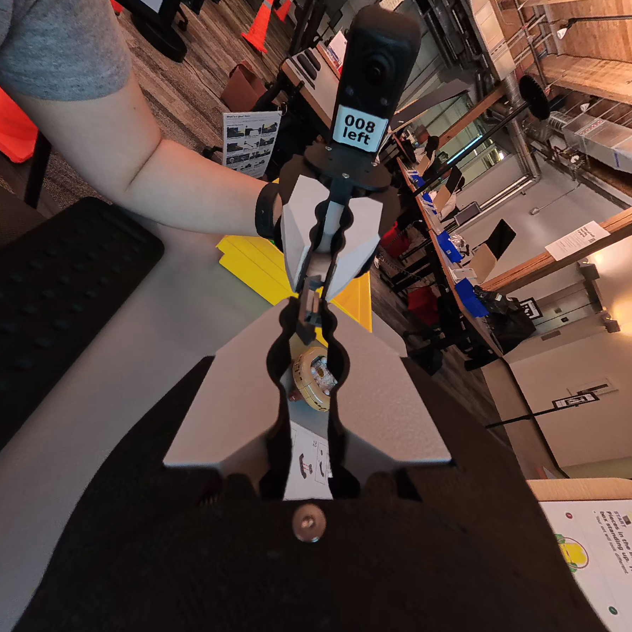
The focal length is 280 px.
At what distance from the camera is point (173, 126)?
181.8 centimetres

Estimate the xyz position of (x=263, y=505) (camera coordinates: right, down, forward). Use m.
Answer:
(-0.010, 0.035, 0.052)

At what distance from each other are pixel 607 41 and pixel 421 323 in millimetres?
4618

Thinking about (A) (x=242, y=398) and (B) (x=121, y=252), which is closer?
(A) (x=242, y=398)

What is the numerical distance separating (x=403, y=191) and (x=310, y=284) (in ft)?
15.221

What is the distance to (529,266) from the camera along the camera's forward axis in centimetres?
313.4

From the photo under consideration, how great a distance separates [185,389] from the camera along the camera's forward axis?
0.082 metres

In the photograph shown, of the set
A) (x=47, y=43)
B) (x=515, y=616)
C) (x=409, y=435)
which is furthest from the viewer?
(x=47, y=43)

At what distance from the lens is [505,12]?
194.57 inches

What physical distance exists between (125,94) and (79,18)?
0.196 ft

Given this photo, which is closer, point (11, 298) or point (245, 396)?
point (245, 396)

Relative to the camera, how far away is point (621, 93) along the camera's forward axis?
3635mm

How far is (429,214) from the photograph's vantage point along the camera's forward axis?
10.912 feet

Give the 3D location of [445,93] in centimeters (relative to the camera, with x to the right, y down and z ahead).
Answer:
(74.6, -127.9, 168.3)

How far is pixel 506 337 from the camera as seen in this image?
8.844 ft

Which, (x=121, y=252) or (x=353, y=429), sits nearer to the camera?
(x=353, y=429)

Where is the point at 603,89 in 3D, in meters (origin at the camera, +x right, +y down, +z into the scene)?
(3.810, -3.001, 3.885)

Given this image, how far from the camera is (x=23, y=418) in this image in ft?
0.696

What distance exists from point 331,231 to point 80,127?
26.2cm

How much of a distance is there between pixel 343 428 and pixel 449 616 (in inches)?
1.44

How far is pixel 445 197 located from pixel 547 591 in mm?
3796

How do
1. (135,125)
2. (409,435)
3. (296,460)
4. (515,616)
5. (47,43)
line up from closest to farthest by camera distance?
(515,616) → (409,435) → (47,43) → (135,125) → (296,460)

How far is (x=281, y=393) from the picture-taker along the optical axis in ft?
0.264
